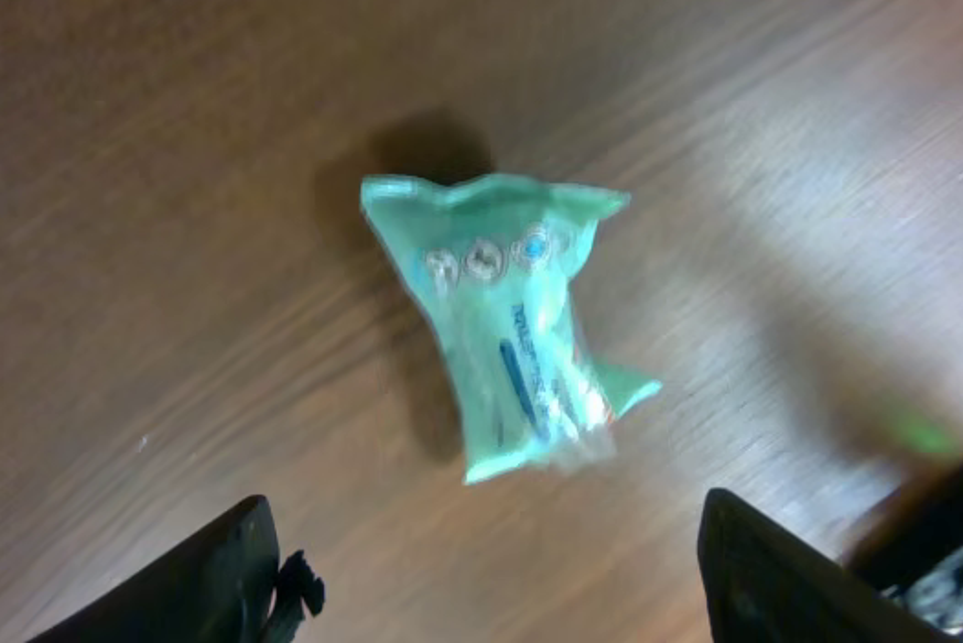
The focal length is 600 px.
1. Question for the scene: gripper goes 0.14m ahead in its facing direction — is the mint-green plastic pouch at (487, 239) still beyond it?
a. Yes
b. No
b.
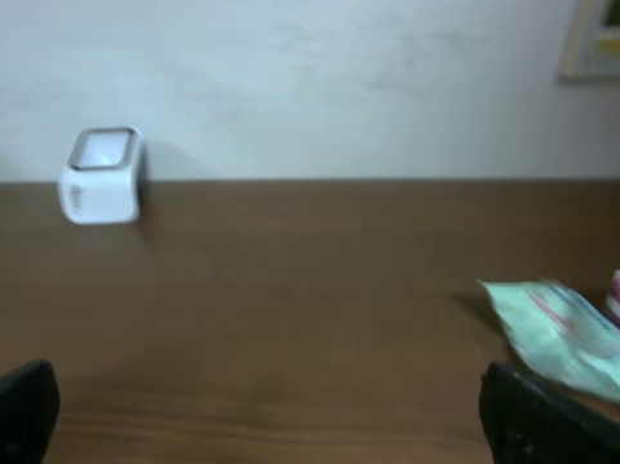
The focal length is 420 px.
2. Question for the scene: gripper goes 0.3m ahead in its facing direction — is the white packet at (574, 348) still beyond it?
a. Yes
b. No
b.
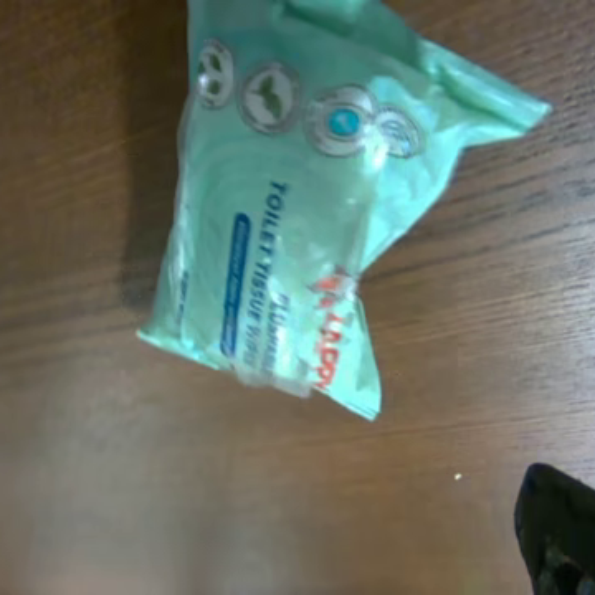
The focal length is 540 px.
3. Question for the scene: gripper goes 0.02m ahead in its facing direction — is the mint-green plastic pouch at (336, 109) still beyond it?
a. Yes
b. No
a.
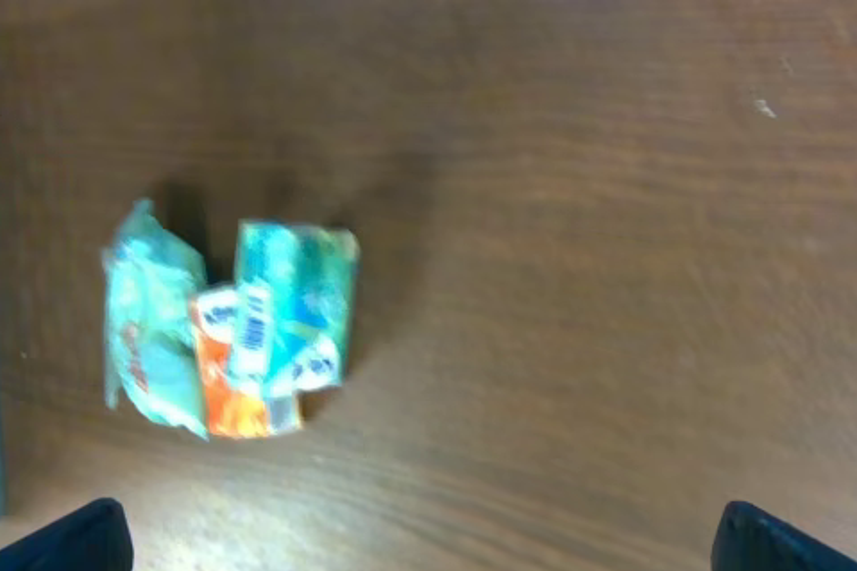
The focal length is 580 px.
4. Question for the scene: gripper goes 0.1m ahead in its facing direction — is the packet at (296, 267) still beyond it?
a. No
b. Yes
b.
